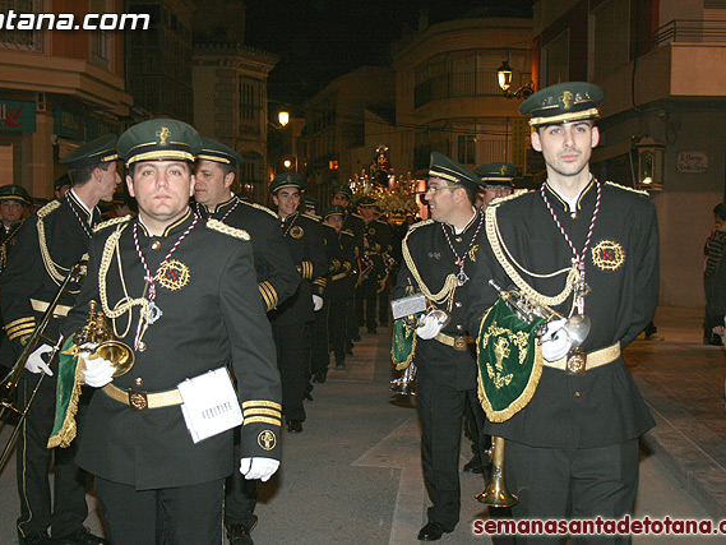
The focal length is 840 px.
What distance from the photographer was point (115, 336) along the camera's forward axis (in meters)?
3.74

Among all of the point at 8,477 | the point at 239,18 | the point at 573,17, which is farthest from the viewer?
the point at 239,18

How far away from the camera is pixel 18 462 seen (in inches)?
210

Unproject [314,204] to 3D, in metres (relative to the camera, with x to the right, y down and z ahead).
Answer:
(-0.75, -1.05, 12.96)

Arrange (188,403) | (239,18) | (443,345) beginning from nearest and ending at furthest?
1. (188,403)
2. (443,345)
3. (239,18)

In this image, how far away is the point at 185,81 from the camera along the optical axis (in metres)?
38.2

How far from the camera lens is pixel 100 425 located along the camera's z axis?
3782mm

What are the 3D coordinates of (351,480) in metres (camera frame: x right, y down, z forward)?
(-0.10, 1.77, 7.12)

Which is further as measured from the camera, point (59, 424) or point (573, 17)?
point (573, 17)

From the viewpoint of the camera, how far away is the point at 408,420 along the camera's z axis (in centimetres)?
932

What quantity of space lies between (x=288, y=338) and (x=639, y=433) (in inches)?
207

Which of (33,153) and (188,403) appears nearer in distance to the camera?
(188,403)

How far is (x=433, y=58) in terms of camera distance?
5253 cm

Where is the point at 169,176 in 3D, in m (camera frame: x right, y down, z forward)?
(-0.88, -0.44, 3.82)

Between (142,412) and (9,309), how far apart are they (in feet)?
6.57

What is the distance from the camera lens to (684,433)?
806 centimetres

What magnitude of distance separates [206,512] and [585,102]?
8.27ft

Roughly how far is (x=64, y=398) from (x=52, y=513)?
1977 mm

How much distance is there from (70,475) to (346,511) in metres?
2.05

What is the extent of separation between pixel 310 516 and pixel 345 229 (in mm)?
9233

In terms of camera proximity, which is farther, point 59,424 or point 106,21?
point 106,21

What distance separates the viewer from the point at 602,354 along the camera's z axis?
380cm

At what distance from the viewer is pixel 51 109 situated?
20.7 m
